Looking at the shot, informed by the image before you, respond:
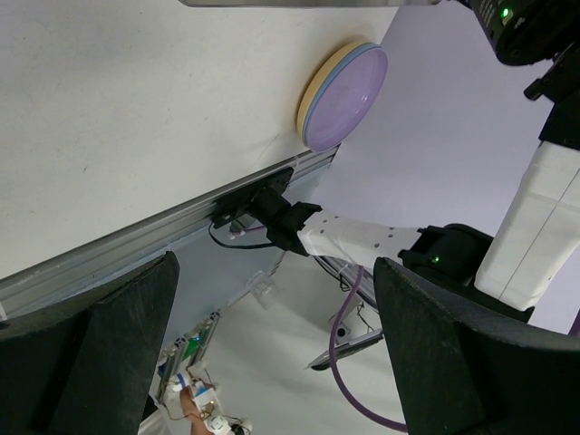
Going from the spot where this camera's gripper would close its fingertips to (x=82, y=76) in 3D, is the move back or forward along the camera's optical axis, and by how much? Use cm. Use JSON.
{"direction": "forward", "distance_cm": 12.6}

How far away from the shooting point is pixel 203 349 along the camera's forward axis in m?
1.080

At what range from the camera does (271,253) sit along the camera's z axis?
102.6cm

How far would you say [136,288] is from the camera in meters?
0.109

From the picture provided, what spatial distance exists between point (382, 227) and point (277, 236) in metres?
0.192

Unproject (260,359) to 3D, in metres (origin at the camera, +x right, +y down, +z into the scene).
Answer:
(-0.117, 0.578, 1.465)

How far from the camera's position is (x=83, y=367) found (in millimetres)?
82

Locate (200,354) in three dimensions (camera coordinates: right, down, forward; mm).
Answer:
(-274, 420, 1099)

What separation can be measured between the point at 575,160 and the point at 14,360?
301 mm

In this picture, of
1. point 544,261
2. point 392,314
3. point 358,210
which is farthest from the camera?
point 358,210

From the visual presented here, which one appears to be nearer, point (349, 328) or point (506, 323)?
point (506, 323)

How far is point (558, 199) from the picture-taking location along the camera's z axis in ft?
0.849

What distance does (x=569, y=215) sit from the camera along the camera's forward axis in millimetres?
260

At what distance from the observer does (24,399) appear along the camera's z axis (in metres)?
0.065

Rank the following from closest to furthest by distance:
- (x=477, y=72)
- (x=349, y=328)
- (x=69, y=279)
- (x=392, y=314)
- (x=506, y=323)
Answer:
(x=506, y=323)
(x=392, y=314)
(x=69, y=279)
(x=477, y=72)
(x=349, y=328)

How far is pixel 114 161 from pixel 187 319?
0.589 metres

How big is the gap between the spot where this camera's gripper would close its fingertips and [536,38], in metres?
0.208

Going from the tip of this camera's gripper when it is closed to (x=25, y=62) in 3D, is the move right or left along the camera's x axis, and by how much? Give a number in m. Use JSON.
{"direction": "left", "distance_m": 0.174}

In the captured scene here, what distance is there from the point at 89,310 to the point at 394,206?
798 mm

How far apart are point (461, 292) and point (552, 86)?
0.713ft

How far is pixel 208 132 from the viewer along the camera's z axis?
1.455 feet

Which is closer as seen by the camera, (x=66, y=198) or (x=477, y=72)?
(x=66, y=198)

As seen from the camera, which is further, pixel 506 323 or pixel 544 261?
pixel 544 261

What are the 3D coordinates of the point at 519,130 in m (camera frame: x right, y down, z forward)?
(0.406, -0.158, 0.617)

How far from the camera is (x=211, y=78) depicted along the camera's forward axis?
0.382 meters

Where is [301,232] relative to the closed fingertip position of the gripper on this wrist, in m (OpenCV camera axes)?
(0.026, 0.002, 0.415)

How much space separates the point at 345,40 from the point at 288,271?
0.785 metres
